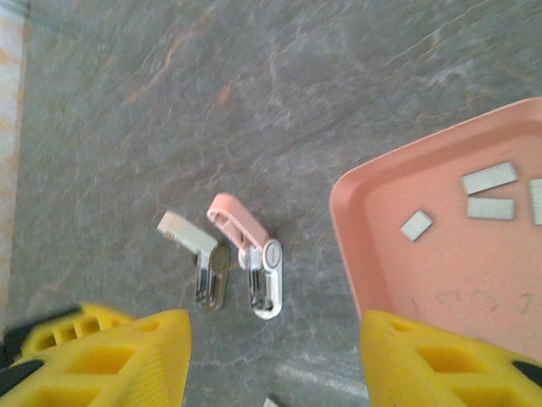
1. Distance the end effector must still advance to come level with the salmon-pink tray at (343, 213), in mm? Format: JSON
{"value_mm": 123}
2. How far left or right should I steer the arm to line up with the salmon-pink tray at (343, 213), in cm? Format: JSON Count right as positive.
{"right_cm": 4.5}
